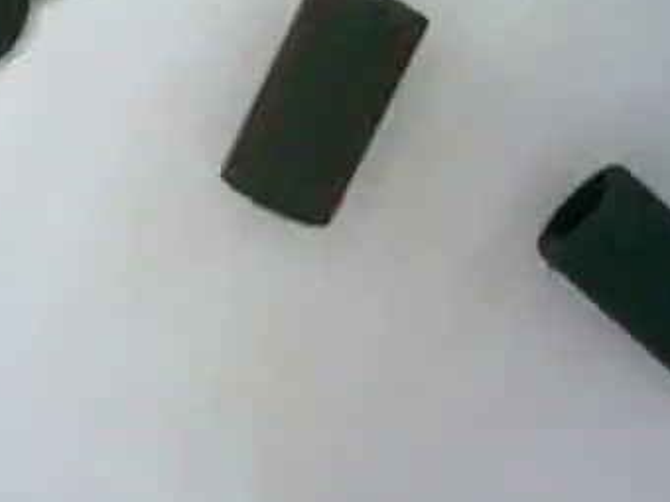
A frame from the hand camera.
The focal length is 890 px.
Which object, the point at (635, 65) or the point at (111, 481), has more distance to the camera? point at (635, 65)
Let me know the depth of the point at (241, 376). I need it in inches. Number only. 12.1
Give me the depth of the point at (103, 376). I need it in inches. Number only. 11.6
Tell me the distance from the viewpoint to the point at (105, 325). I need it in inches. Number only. 11.8
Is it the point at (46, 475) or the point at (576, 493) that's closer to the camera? point at (46, 475)
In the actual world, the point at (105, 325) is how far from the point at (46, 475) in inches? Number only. 2.1
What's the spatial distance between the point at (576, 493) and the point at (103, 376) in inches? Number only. 6.5
